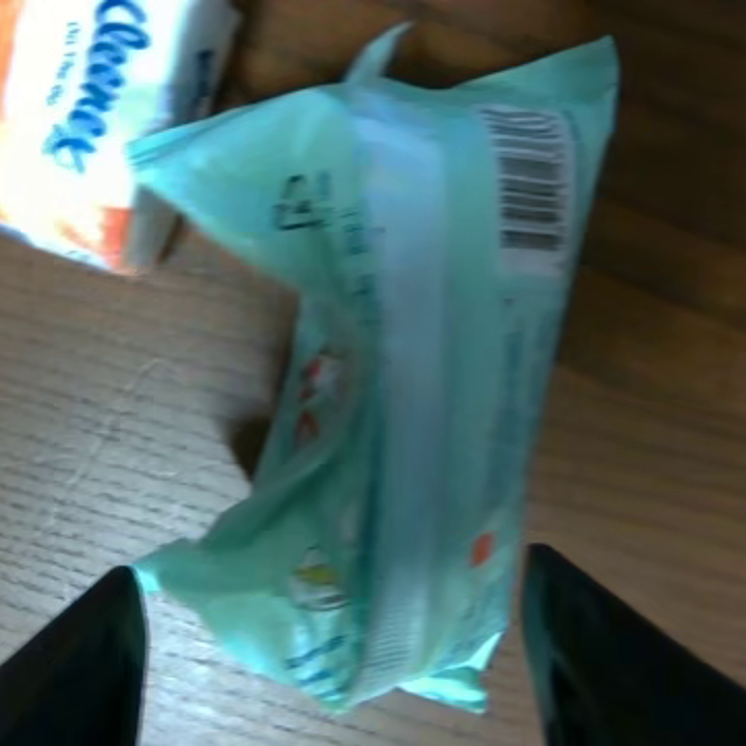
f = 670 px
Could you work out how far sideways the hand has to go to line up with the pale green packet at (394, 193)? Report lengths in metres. right by 0.011
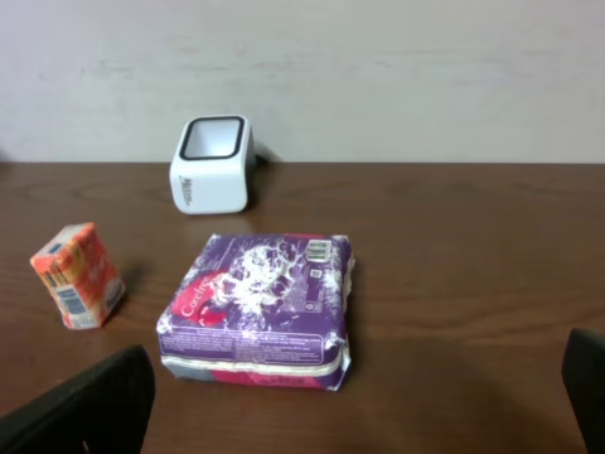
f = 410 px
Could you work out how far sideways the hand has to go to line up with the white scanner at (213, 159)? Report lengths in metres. left by 0.155
